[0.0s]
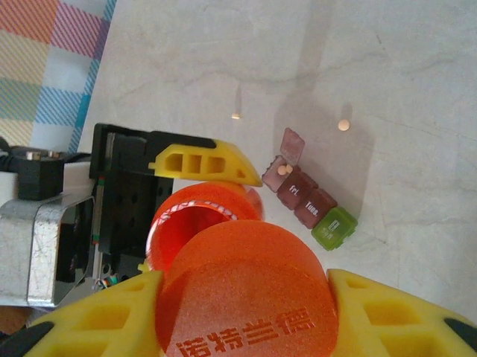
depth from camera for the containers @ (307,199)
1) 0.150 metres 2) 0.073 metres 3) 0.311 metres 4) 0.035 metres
3)
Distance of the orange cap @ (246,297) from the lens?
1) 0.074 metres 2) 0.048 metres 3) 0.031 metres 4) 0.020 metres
1)
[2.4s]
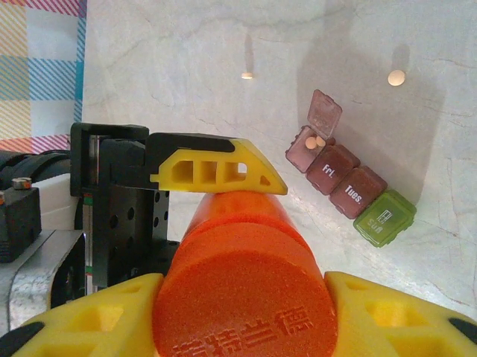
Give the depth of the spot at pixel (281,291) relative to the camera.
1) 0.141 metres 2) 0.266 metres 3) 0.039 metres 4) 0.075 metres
4)
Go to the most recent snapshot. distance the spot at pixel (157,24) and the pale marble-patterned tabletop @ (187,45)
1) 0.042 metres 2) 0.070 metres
2)
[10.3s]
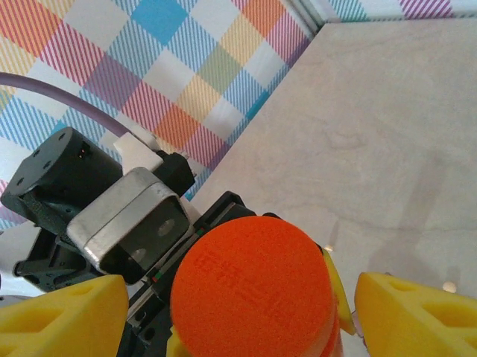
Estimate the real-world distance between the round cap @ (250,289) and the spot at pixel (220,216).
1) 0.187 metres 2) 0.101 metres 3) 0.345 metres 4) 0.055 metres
2)
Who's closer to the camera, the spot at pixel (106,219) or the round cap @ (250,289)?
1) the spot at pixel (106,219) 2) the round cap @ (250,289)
2)
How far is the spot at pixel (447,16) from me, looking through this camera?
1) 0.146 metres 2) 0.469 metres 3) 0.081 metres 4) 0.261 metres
2)
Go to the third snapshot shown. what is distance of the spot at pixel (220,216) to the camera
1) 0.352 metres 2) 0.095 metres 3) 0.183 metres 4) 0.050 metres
3)
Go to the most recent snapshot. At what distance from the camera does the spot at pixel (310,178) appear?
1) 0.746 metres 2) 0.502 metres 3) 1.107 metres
2)
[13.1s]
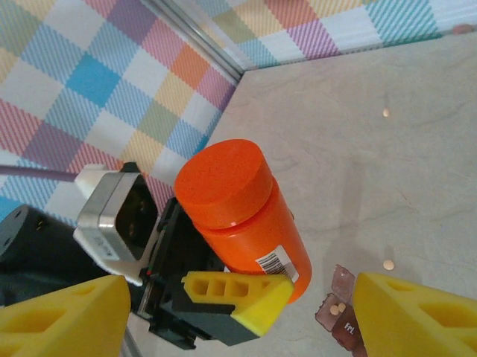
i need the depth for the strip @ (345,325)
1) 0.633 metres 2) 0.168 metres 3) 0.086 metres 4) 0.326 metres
4)
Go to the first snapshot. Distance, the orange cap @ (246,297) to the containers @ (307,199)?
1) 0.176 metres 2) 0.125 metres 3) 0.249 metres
3)
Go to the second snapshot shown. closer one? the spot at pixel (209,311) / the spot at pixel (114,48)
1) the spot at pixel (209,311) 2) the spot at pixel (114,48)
1)
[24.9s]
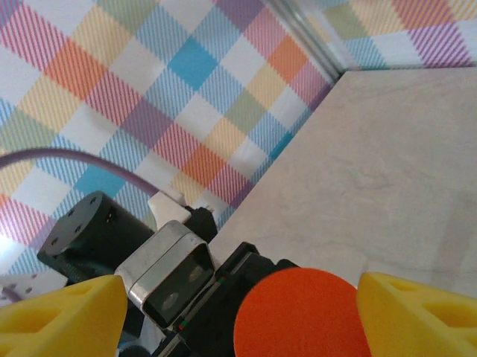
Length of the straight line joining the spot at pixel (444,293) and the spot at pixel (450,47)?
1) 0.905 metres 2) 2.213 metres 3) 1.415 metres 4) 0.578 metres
4)
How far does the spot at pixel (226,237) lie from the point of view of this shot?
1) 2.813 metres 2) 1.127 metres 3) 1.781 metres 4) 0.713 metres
4)
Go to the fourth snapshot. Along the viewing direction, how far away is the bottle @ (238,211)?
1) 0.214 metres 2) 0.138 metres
2)
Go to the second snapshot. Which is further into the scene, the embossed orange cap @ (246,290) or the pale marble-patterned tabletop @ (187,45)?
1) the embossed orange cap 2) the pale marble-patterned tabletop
2)
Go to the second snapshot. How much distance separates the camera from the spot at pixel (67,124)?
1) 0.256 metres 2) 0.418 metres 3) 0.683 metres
3)
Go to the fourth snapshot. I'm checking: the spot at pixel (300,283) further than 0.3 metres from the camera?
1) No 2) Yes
1)
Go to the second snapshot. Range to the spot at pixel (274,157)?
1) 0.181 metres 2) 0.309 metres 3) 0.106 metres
2)
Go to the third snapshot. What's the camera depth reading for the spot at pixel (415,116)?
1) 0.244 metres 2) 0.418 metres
2)
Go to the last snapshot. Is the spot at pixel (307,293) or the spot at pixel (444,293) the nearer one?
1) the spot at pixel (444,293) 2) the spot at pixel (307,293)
1)
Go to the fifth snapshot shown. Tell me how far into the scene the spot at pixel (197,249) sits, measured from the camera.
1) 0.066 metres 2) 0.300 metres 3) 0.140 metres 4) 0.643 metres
3)
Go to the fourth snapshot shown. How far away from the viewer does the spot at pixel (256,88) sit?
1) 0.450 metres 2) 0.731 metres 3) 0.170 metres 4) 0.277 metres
2)
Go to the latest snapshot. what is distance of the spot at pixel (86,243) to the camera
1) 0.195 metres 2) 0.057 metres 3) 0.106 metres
1)
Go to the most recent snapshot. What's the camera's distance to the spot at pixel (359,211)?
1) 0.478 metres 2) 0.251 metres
1)
